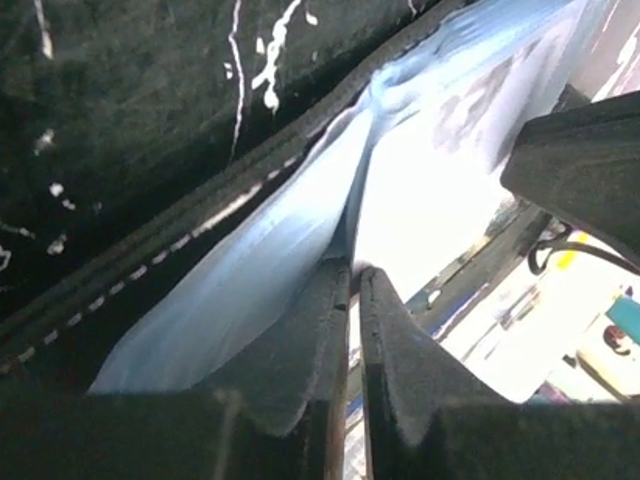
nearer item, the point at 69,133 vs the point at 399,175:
The point at 69,133
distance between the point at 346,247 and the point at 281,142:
38 millimetres
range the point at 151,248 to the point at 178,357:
18 millimetres
